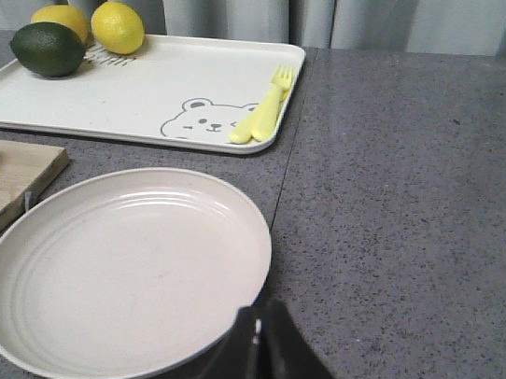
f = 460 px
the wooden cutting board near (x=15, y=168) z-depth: 422 mm
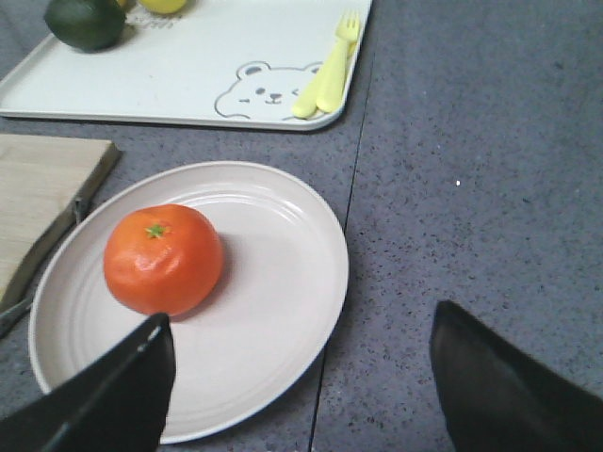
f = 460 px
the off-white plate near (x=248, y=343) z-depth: 283 mm
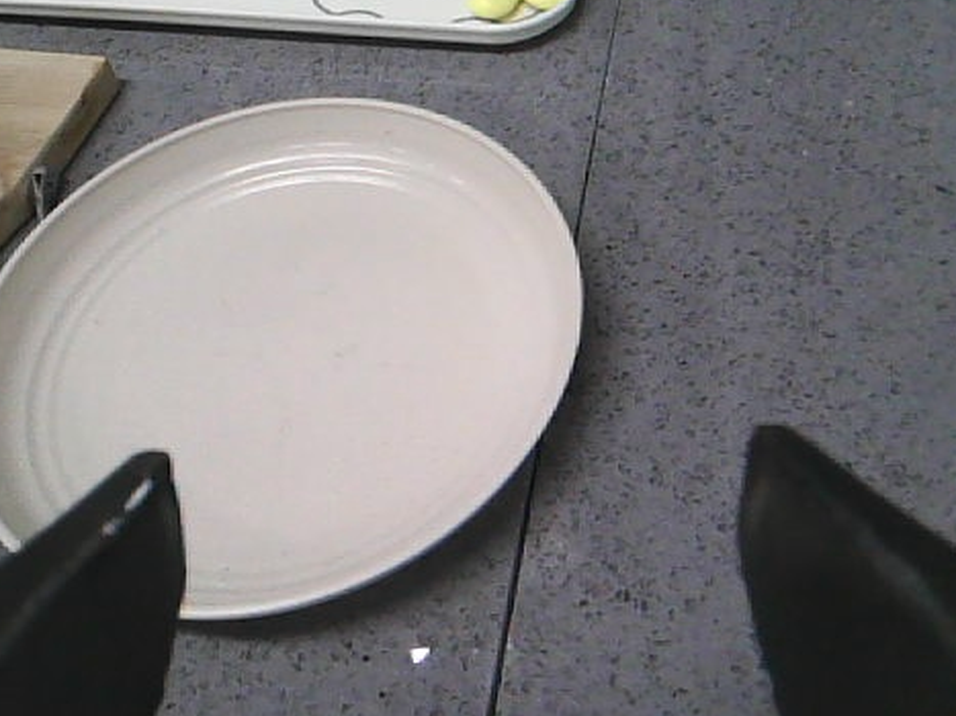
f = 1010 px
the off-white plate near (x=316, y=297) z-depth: 352 mm
